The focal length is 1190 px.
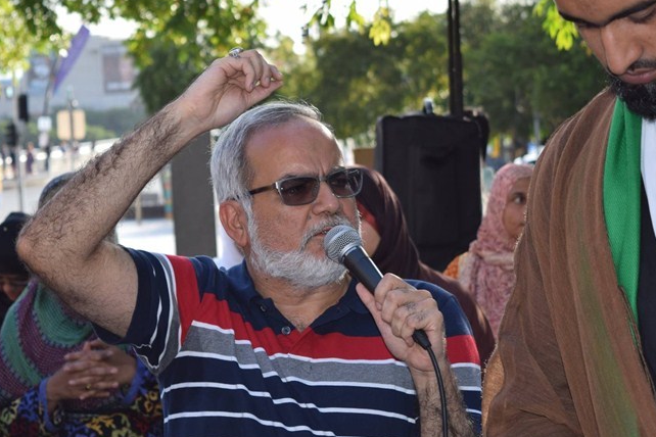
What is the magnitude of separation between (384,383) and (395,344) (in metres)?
0.18

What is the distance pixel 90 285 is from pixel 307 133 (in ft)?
2.22

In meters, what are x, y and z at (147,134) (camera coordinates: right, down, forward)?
(-0.41, -0.19, 2.72)

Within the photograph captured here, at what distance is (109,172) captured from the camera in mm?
2678

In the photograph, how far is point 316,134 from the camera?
2.96 meters

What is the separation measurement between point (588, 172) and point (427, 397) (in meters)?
0.63

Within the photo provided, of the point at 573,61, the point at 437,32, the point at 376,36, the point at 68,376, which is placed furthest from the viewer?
the point at 573,61

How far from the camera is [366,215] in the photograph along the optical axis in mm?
4519

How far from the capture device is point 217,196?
3118 millimetres

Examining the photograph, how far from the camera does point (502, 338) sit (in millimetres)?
2426

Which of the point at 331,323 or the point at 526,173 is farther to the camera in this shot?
the point at 526,173

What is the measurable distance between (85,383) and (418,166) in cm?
415

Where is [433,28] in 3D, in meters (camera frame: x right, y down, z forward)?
(3.26, -5.88, 36.83)

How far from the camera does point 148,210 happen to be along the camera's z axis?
37.0m

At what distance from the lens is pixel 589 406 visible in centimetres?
222

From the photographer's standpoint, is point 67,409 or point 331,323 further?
point 67,409

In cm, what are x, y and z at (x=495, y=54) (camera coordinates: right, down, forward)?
(678, -666, 4852)

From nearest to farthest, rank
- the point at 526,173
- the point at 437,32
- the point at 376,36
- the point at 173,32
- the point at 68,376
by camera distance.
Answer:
the point at 68,376 → the point at 526,173 → the point at 376,36 → the point at 173,32 → the point at 437,32

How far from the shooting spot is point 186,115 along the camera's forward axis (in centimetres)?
277

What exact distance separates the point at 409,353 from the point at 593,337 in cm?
49

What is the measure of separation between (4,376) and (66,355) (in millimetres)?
392

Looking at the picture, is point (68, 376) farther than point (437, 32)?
No

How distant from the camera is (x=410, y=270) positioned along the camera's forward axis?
462cm
